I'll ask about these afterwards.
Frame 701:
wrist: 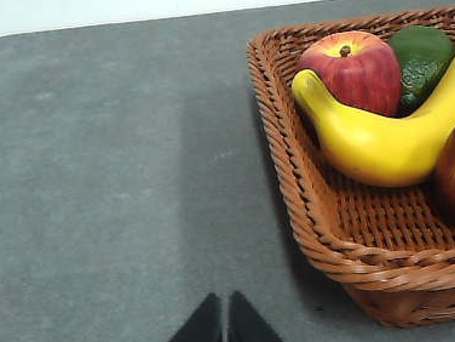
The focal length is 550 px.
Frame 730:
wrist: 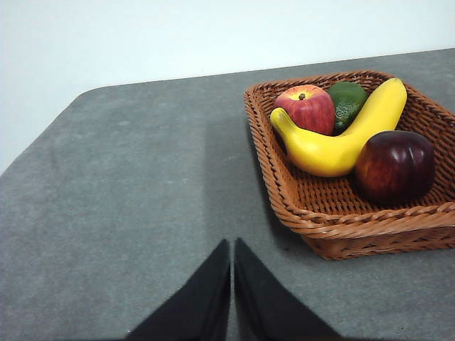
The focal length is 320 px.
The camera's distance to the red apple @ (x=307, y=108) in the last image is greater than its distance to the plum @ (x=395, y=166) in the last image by 7.5 centimeters.
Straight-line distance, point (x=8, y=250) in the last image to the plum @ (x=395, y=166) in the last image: 34.7 centimeters.
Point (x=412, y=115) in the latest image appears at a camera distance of 35.8 centimeters.
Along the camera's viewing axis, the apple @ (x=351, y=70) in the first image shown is 33.6 centimeters out.
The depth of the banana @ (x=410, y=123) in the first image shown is 31.1 centimeters.
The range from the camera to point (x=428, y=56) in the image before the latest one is 38.0 centimeters.
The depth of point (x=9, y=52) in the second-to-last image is 65.4 centimeters.
